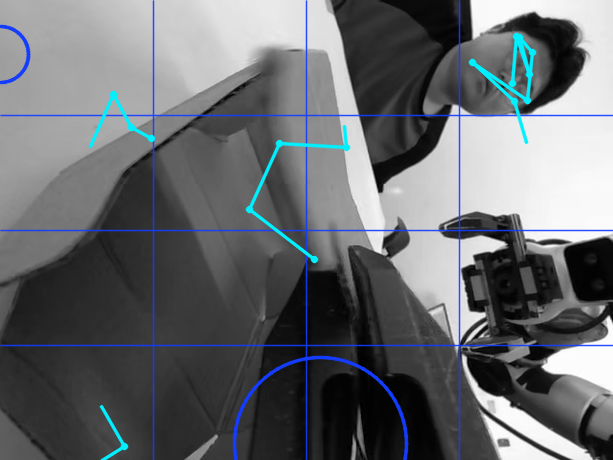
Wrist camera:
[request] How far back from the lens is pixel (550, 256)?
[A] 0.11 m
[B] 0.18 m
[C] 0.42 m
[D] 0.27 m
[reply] [D]
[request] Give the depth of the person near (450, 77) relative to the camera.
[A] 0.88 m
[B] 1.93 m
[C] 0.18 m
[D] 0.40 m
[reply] [A]
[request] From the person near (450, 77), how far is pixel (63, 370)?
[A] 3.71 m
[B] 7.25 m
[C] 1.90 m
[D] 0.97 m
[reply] [D]
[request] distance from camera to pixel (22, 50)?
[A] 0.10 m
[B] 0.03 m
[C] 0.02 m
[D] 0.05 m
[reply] [A]
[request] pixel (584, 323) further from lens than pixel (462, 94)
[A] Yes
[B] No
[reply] [B]
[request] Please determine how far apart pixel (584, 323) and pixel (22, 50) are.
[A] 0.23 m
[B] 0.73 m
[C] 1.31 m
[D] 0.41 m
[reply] [D]
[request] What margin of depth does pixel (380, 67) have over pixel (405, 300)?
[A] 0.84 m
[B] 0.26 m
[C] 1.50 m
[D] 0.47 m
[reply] [A]
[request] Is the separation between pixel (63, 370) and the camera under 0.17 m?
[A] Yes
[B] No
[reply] [A]
